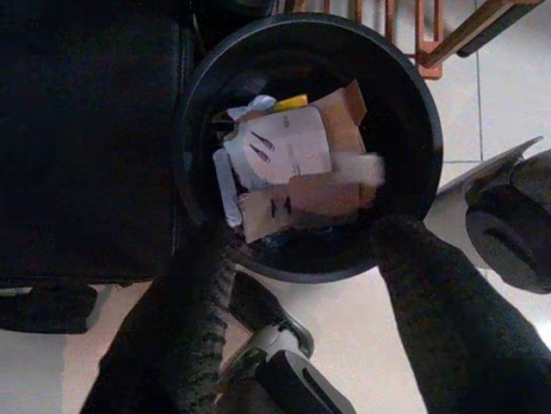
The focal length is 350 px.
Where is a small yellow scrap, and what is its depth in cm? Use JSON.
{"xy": [288, 103], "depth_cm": 45.5}
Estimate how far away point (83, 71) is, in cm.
32.7
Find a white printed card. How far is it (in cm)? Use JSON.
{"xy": [288, 142], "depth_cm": 41.0}
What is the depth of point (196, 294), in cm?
7.1
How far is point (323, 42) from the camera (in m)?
0.358
